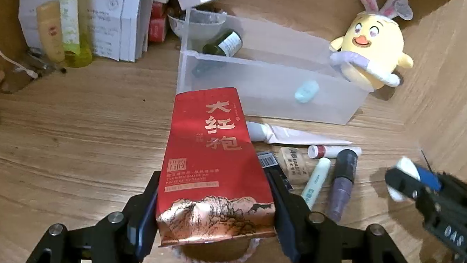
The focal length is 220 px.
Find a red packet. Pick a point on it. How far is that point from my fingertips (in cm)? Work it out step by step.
Where the fingertips would meet: pixel (216, 177), depth ≈ 13.1 cm
Red packet: pixel (213, 188), depth ≈ 9.5 cm
Forward = object depth - fingertip depth = 9.5 - 13.1 = -3.6 cm
Right of the fingertips ≈ -0.1 cm
Down from the fingertips ≈ -0.4 cm
Total distance = √(forward² + right² + down²) = √((-3.6)² + (-0.1)² + (-0.4)²) = 3.6 cm
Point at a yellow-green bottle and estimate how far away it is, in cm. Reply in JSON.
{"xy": [81, 61], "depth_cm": 27.0}
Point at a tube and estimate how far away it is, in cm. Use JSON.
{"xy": [260, 133], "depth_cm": 22.0}
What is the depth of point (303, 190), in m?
0.186
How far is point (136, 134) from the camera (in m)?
0.208
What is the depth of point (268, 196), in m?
0.093
